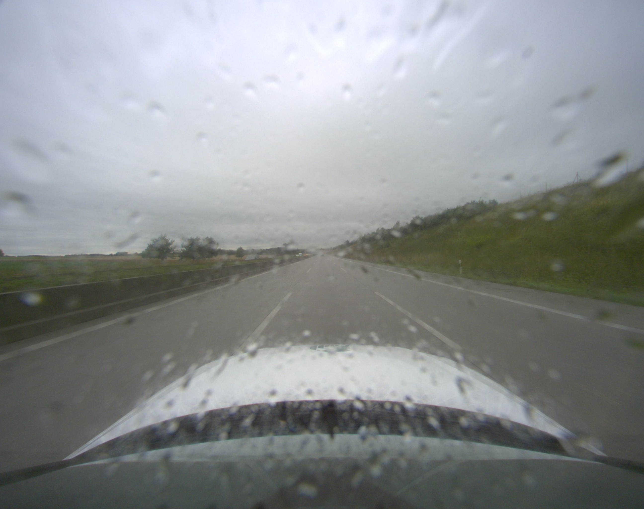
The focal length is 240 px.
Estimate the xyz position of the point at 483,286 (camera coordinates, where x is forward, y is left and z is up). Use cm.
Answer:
(1072, -696, -149)

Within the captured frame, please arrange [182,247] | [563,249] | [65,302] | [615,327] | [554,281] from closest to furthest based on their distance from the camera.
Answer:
1. [615,327]
2. [65,302]
3. [554,281]
4. [563,249]
5. [182,247]

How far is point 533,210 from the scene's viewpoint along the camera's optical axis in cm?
2626

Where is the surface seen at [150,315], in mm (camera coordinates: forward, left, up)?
(6295, 4592, -1606)

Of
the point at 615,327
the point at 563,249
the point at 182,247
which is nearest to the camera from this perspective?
the point at 615,327

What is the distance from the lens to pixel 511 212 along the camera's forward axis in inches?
1202

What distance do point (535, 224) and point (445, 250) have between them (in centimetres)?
932

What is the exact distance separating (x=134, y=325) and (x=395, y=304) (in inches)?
261

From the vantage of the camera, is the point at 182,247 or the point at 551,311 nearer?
the point at 551,311

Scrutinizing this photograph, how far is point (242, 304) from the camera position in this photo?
293 inches

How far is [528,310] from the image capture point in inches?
250

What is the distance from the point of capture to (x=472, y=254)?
23.7 metres

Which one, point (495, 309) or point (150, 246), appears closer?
point (495, 309)

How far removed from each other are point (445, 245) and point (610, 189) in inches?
601

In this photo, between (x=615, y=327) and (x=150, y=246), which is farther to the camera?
(x=150, y=246)

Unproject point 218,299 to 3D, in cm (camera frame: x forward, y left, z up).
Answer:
(832, 374, -159)

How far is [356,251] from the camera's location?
2584 inches

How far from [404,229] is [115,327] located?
73.0 m

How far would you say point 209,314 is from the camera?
20.9 feet

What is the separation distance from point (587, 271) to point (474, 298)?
850cm

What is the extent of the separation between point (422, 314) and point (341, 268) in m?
20.6

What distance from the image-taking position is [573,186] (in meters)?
27.2

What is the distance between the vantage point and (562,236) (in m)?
16.8
